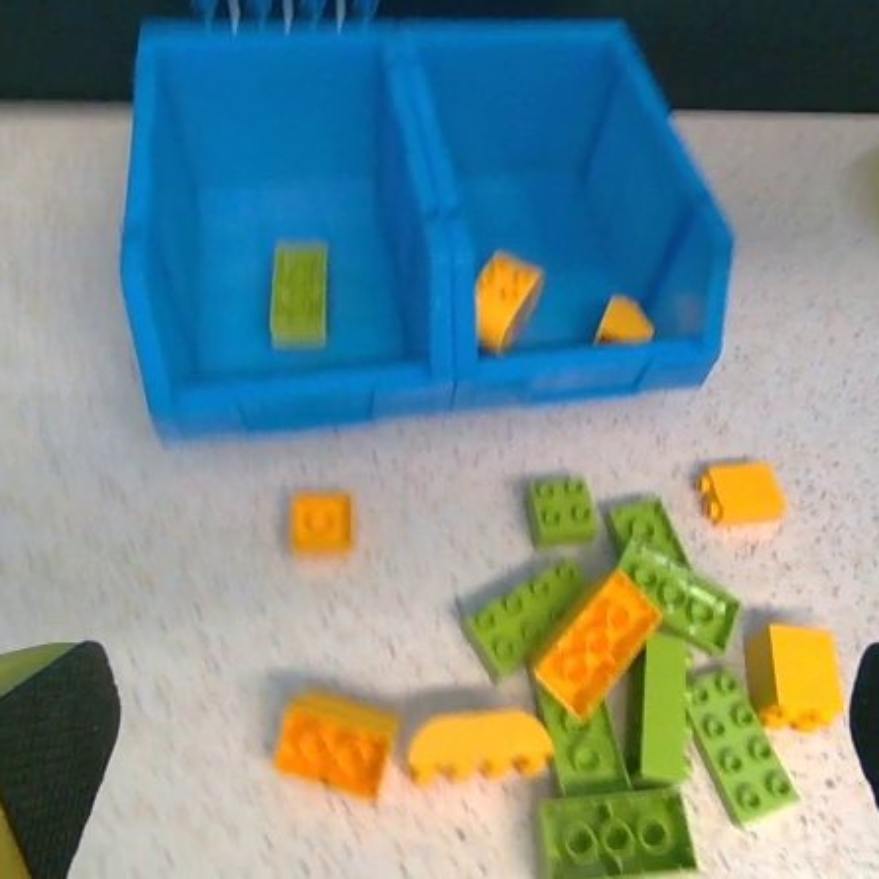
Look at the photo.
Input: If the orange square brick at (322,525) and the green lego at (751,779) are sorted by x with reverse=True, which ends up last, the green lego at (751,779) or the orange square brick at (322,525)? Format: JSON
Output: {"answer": "the orange square brick"}
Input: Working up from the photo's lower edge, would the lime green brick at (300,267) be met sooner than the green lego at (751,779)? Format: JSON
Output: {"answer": "no"}
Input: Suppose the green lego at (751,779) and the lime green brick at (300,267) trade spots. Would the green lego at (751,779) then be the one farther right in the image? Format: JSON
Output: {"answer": "no"}
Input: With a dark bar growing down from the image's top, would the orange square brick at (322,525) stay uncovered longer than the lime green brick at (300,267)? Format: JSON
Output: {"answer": "yes"}
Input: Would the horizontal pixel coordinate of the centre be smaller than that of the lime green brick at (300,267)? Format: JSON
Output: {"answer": "no"}
